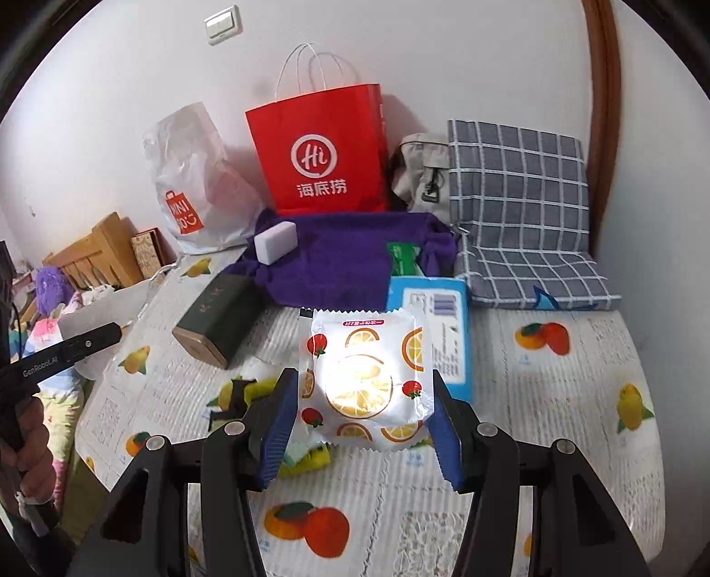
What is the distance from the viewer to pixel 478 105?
433 millimetres

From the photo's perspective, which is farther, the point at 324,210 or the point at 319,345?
the point at 324,210

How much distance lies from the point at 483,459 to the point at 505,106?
61.5 centimetres

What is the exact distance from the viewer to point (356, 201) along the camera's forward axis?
1.647 feet

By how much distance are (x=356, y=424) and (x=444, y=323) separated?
194 millimetres

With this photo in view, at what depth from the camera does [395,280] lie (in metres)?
0.323

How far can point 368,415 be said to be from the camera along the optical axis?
95 millimetres

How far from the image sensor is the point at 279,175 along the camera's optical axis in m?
0.493

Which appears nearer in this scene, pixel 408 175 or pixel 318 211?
pixel 408 175

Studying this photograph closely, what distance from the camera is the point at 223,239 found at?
53.3 centimetres

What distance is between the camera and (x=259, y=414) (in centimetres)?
7.7

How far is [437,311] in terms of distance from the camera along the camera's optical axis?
0.280 metres

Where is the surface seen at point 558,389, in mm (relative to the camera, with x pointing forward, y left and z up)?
(239, -231, -111)

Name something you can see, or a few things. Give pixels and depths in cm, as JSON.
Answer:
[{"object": "sponge", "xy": [275, 243], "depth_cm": 46.5}, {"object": "grey pouch", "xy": [422, 173], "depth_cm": 46.1}, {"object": "white fruit-print packet", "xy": [367, 381], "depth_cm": 10.0}, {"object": "towel", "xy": [345, 258], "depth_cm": 46.4}, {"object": "checked cushion", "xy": [517, 215], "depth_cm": 38.6}]

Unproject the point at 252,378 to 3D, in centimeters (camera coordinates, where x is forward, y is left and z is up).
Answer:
(31.7, 12.8, -11.0)

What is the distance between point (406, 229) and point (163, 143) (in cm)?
48.5

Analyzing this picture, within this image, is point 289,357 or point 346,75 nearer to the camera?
point 289,357

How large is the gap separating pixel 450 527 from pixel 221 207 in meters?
0.592
